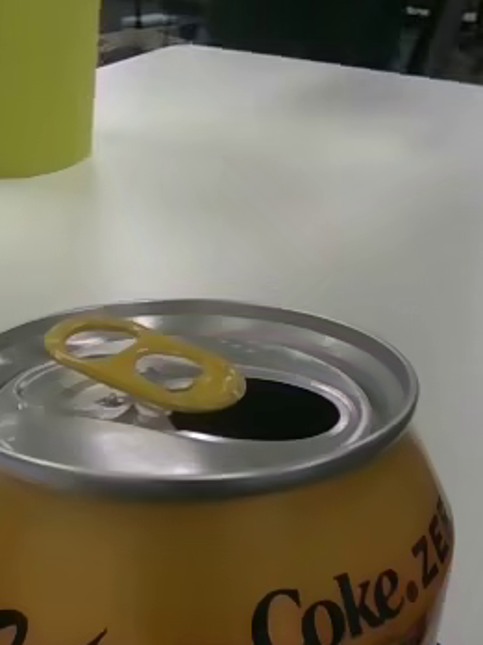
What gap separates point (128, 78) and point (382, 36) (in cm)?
93.2

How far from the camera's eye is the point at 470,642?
0.222 metres

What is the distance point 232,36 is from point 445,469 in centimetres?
153.0

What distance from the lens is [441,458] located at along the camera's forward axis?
30.0 centimetres

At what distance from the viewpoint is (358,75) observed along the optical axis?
3.147 feet

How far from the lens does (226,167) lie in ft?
1.977

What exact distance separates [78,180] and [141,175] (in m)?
0.050

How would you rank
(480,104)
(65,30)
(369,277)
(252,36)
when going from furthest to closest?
1. (252,36)
2. (480,104)
3. (65,30)
4. (369,277)

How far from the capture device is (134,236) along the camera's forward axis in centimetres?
47.1

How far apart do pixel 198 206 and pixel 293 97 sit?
0.354m

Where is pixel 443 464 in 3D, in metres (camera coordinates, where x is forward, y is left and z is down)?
(0.297, -0.082, 0.058)

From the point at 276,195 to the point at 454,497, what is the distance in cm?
32.3

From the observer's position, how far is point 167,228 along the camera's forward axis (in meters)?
0.484

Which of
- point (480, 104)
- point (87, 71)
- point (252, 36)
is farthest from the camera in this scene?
point (252, 36)

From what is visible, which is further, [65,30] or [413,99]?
[413,99]

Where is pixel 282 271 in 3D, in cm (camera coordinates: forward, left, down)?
(44.3, -2.4, -3.0)

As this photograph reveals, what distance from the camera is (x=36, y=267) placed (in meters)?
0.421

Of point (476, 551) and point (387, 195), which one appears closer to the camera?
point (476, 551)

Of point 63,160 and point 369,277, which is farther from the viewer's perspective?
point 63,160

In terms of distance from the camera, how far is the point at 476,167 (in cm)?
65.0

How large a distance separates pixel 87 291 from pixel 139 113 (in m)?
0.376

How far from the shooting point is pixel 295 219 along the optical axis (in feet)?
1.693

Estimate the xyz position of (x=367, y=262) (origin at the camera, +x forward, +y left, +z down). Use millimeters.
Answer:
(462, -77, -36)
